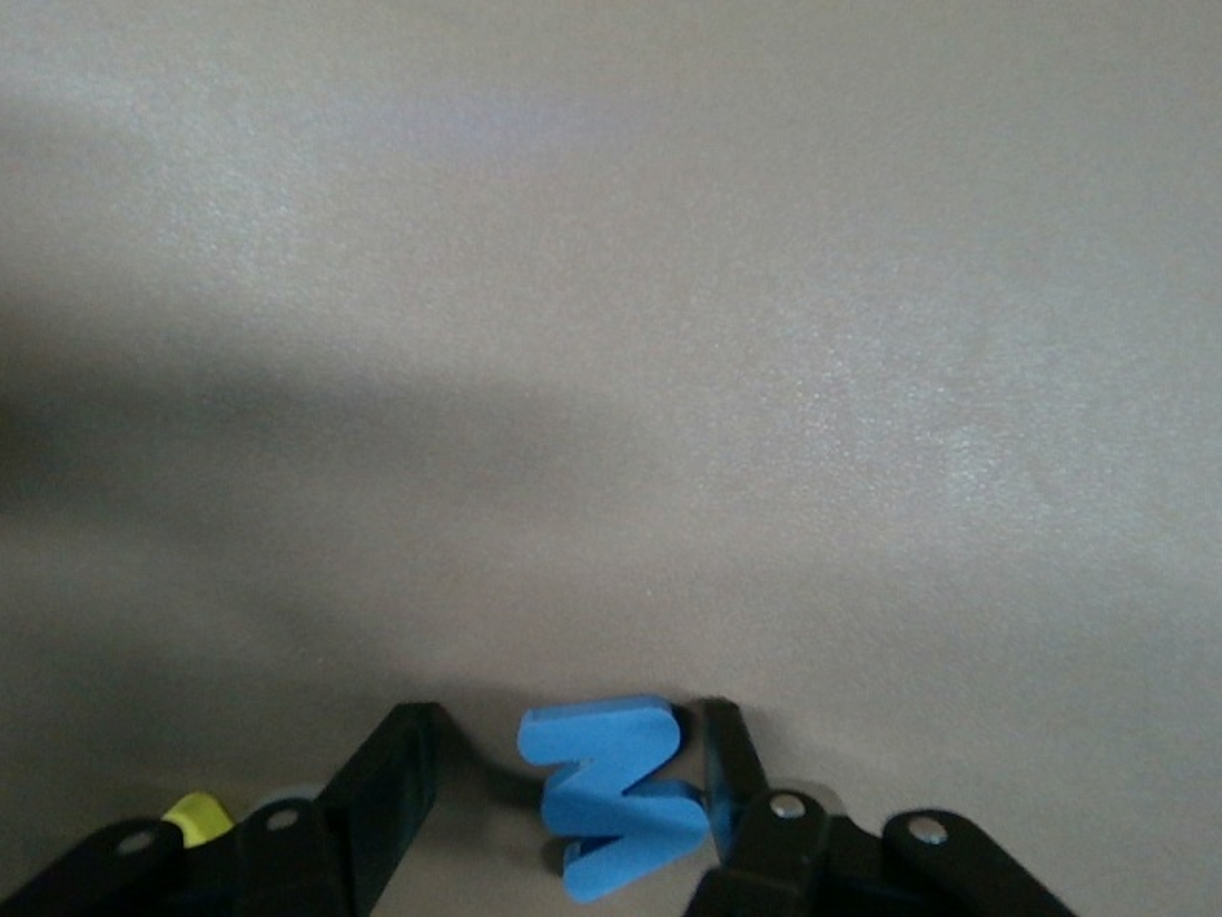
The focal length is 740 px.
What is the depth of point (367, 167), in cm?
14.6
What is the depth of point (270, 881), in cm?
9.4
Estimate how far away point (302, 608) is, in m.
0.15
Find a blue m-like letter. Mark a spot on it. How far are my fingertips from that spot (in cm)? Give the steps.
Where the fingertips would meet: pixel (566, 730), depth ≈ 16.4 cm
Blue m-like letter: pixel (634, 826), depth ≈ 14.8 cm
Forward = object depth - fingertip depth = 14.8 - 16.4 = -1.6 cm
Right of the fingertips ≈ 1.5 cm
Down from the fingertips ≈ 1.3 cm
Straight-line distance = √(forward² + right² + down²) = √((-1.6)² + 1.5² + 1.3²) = 2.5 cm
